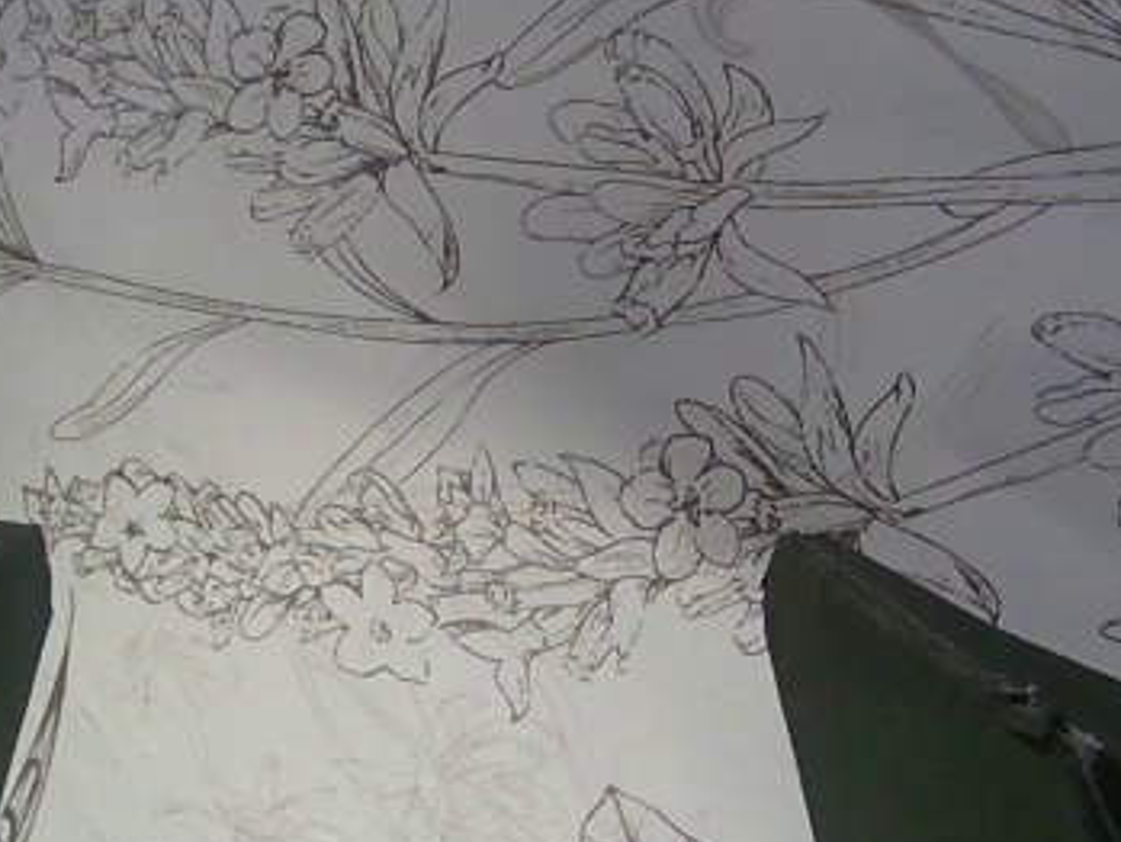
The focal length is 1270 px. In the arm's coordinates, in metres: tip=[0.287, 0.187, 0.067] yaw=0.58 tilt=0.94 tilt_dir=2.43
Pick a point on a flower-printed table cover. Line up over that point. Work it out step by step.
Flower-printed table cover: at (425, 139)
Where the gripper would land: (525, 520)
Gap right in the picture ~ -0.017 m
Gap up in the picture ~ 0.062 m
Picture right, in the arm's axes = (cos(yaw), sin(yaw)) = (cos(0.58), sin(0.58)) = (0.836, 0.548)
Picture up, in the arm's axes = (-sin(yaw), cos(yaw)) = (-0.548, 0.836)
Move = gap right * picture right + gap up * picture up = -0.017 * (0.836, 0.548) + 0.062 * (-0.548, 0.836) = (-0.048, 0.043) m
Target = tip + move = (0.287, 0.187) + (-0.048, 0.043) = (0.239, 0.230) m
Length of the move = sqrt((-0.048)**2 + 0.043**2) = 0.064 m
Lined up already (within 0.02 m)? 0.064 >= 0.02, so no
